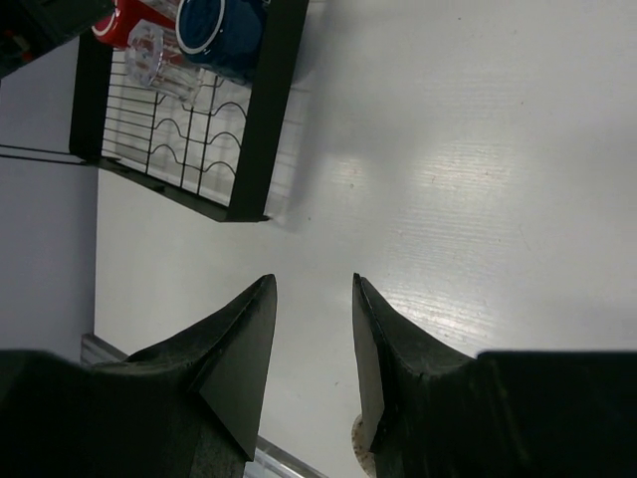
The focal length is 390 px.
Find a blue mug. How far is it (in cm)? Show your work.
Location: (220, 32)
Edge pixels: (176, 26), (260, 43)
Size in the image = √((260 - 176)² + (43 - 26)²) = 86 px
Actual size ≈ 8.2 cm
Depth = focal length × actual size / size in the image = 390 × 8.2 / 86 = 37.2 cm
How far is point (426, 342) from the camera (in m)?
0.09
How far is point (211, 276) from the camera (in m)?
0.53
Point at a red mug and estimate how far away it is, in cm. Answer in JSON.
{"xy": [111, 30], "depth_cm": 45.0}
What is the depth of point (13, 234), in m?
0.65
